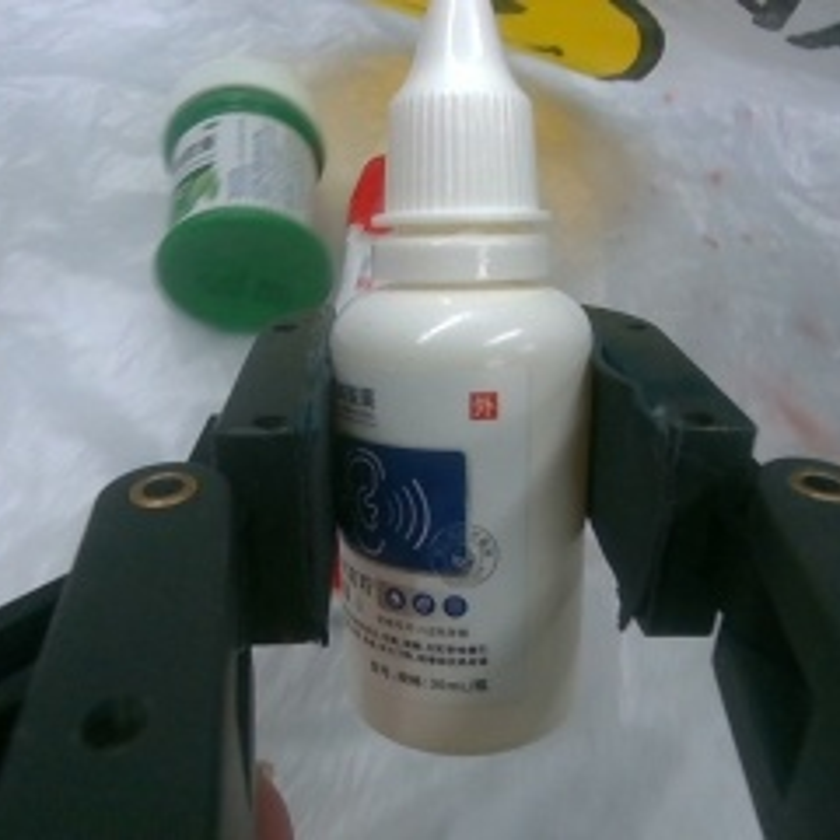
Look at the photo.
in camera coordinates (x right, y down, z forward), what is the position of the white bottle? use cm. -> (0.5, -0.9, 8.5)
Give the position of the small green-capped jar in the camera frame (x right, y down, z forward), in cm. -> (-3.8, -3.6, 16.7)
